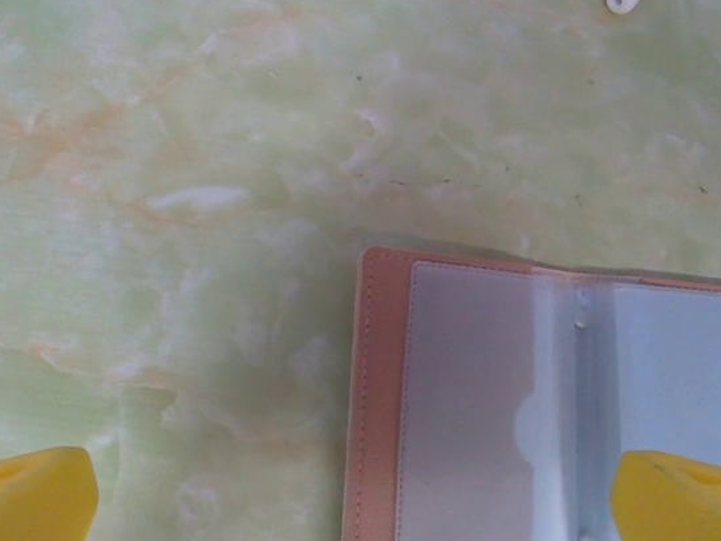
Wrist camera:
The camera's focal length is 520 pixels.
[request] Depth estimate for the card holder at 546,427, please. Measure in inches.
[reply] 6.4 inches
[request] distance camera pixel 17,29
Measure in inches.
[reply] 6.5 inches
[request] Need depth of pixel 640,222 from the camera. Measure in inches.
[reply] 7.7 inches
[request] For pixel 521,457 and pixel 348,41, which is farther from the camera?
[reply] Pixel 348,41
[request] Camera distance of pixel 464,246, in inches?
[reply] 7.1 inches
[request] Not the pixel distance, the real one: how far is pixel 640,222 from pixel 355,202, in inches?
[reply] 4.2 inches
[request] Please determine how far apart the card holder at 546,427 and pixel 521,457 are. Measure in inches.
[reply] 0.5 inches
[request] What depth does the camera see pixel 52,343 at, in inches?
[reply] 5.9 inches
